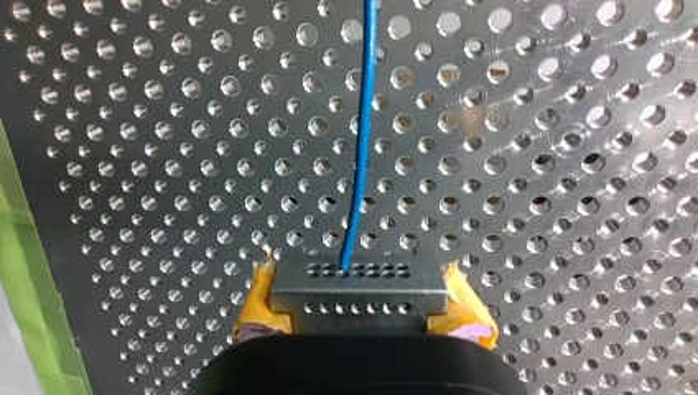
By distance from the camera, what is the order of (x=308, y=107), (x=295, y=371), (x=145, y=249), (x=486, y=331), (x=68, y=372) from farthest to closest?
(x=68, y=372)
(x=145, y=249)
(x=308, y=107)
(x=486, y=331)
(x=295, y=371)

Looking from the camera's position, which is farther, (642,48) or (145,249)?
(145,249)

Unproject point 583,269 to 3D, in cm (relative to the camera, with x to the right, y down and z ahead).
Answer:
(11.0, 2.7, 23.6)

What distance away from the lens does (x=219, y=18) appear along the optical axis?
0.721 ft

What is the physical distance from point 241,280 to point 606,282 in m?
0.189

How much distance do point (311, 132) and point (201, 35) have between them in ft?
0.214

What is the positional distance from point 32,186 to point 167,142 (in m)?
0.095

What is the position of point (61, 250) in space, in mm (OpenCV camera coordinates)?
(-174, 24, 299)

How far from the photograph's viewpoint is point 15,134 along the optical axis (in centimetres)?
26.9

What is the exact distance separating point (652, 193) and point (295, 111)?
0.162 meters

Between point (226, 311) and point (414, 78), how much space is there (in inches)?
6.95

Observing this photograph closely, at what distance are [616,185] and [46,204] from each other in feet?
0.978

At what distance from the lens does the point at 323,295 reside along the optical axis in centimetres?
11.8

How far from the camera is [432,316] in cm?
11.9

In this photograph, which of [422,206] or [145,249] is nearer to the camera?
[422,206]

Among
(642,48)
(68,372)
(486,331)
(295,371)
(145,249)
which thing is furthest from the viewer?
(68,372)

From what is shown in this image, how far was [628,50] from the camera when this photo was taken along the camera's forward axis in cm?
19.3

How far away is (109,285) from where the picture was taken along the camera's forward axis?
0.303 m

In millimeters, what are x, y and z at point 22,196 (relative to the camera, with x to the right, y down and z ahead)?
(-190, -9, 287)

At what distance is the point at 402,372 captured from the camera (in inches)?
2.96

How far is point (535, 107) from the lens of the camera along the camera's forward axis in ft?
0.687

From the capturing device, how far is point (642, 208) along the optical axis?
0.219 metres

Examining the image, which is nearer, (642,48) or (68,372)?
(642,48)
